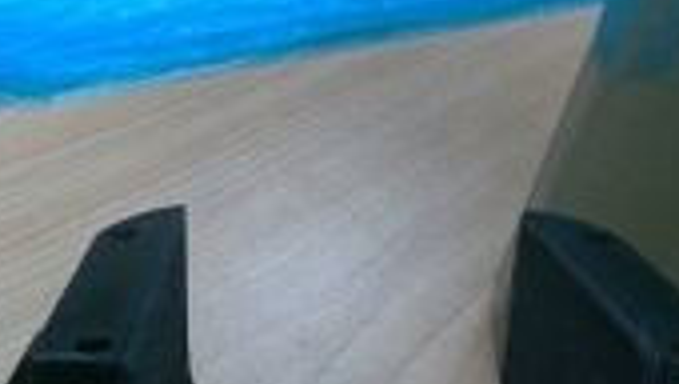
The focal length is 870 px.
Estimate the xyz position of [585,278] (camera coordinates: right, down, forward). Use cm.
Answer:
(2.5, 0.9, 9.0)

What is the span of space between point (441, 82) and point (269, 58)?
0.051m

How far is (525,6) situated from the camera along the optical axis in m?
0.295

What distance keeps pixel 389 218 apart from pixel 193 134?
0.185 feet

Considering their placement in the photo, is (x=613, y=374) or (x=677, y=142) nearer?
(x=613, y=374)

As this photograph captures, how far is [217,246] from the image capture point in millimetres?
208

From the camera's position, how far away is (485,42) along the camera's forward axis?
0.914 feet

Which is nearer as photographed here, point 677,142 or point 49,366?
point 49,366

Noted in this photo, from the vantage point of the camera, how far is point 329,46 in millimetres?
264

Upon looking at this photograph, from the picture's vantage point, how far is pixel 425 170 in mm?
238

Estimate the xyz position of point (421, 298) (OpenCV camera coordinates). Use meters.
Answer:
(0.019, 0.026, 0.210)

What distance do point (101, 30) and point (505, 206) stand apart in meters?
0.124

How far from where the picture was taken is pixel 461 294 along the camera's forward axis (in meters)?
0.213

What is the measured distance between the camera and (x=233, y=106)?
240mm

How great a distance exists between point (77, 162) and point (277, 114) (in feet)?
0.185

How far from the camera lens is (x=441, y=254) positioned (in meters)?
0.220

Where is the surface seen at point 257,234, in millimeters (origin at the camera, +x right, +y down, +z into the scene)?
(-20, 10, 213)

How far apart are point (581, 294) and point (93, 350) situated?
4.9 centimetres

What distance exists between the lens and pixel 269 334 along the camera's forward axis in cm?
19.5

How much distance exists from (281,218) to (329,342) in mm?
37
